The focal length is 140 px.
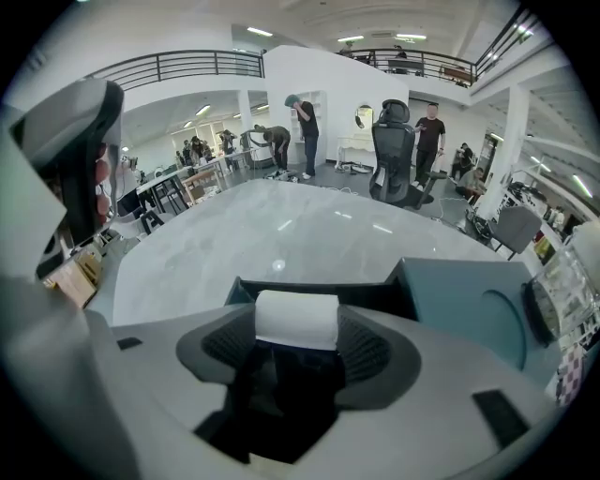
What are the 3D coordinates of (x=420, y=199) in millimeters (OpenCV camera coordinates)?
(1061, -330, 989)

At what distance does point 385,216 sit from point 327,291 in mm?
298

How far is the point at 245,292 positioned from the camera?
0.128m

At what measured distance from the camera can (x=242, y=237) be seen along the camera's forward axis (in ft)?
0.966

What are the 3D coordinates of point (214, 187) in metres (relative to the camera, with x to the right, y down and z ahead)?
(-1.008, -0.593, 1.482)

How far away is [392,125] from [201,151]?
4.639m

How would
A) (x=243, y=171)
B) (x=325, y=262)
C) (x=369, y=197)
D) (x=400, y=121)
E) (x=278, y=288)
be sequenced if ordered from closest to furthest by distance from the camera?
1. (x=278, y=288)
2. (x=325, y=262)
3. (x=400, y=121)
4. (x=369, y=197)
5. (x=243, y=171)

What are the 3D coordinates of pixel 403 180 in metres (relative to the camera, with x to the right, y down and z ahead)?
(0.832, -0.449, 0.930)

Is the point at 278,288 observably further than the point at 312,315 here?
Yes

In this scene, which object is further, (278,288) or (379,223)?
(379,223)

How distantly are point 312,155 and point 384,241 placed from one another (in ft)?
8.966

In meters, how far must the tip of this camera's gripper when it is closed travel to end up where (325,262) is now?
0.136

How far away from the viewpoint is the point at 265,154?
339.7 cm

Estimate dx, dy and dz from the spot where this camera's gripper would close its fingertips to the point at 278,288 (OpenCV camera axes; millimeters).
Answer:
(-11, -7, 15)

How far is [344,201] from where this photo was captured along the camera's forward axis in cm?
38.7

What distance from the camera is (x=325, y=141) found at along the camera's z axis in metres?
3.193

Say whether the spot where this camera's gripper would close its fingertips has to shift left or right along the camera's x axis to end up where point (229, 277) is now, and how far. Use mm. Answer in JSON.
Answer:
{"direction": "left", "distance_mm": 110}

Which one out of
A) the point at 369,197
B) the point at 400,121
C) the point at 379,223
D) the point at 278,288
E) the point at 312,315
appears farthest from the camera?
the point at 369,197

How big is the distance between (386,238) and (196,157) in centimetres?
491.9

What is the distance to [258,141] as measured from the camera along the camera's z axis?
309.6 centimetres

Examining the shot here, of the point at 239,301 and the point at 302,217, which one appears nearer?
the point at 239,301

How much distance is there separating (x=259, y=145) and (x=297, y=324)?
13.031 ft

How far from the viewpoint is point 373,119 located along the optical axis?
2319 millimetres

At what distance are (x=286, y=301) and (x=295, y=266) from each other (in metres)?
0.122

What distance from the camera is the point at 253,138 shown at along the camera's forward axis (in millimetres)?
3019

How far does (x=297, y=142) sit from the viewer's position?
3.410 m

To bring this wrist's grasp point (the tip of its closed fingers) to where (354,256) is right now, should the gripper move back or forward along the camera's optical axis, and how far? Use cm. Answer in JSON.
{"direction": "forward", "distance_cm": 12.8}
